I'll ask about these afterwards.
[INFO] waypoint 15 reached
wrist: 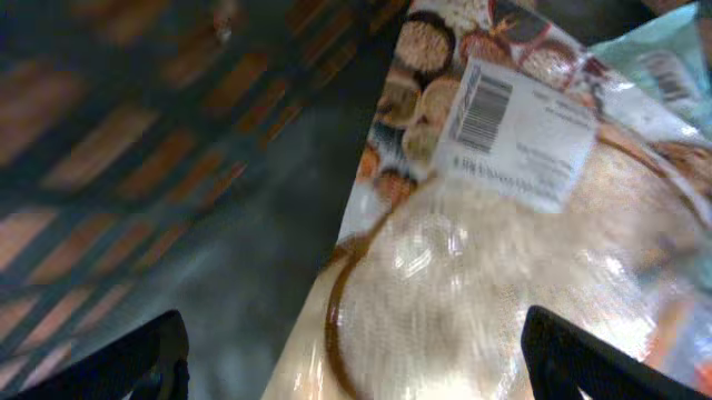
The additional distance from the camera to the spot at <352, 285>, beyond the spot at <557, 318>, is 5.6 cm.
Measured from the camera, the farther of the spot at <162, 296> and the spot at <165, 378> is the spot at <162, 296>.
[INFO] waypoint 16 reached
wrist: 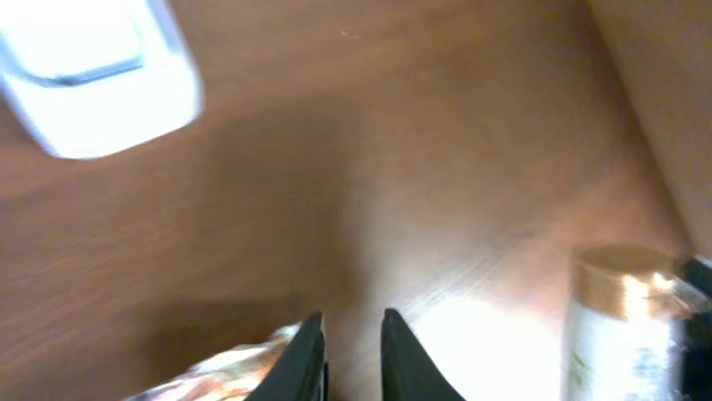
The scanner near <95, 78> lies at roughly 21.8 cm from the camera.
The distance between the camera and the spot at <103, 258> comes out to 25.9 cm.
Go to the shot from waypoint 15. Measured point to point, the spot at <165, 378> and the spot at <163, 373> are 0.2 cm apart.
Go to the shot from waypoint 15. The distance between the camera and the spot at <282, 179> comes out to 18.5 cm.
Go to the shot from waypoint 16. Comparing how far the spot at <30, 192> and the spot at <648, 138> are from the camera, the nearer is the spot at <30, 192>.
